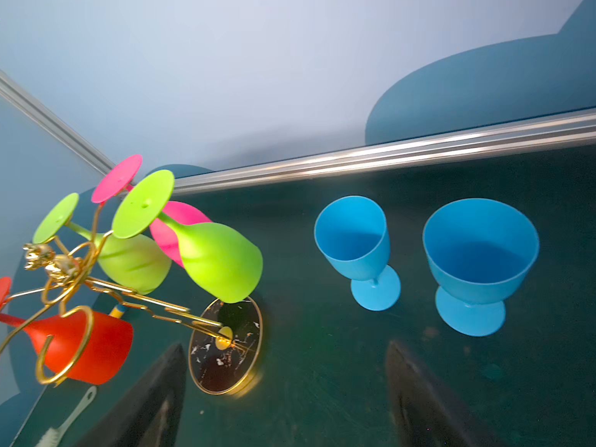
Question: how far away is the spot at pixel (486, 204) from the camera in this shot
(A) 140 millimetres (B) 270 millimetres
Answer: (B) 270 millimetres

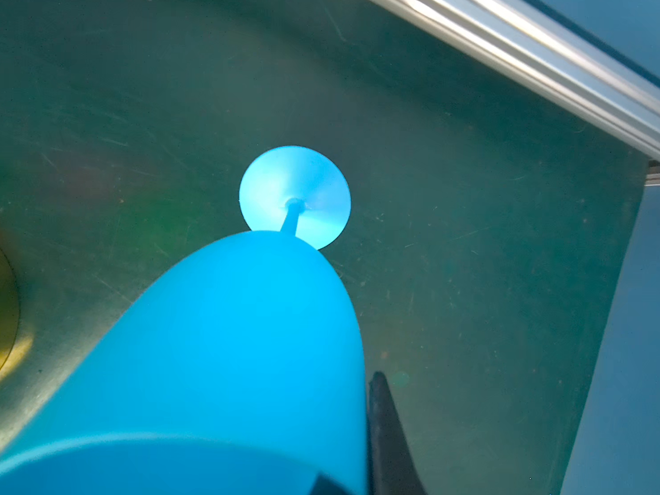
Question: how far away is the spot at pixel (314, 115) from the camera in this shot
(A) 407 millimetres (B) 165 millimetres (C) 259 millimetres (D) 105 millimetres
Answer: (C) 259 millimetres

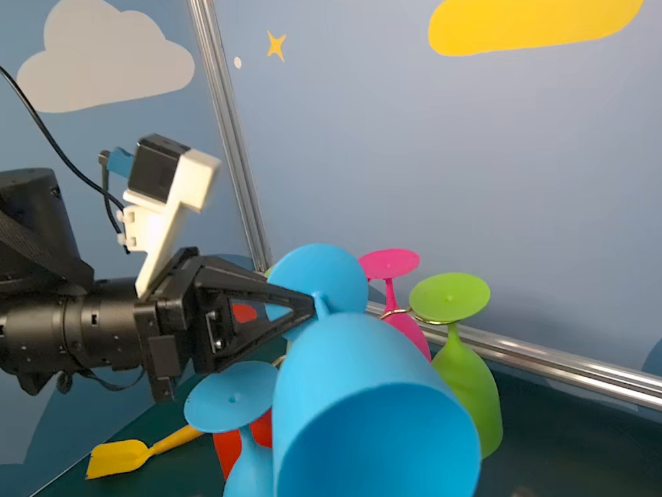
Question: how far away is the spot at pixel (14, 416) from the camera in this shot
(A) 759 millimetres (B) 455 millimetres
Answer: (A) 759 millimetres

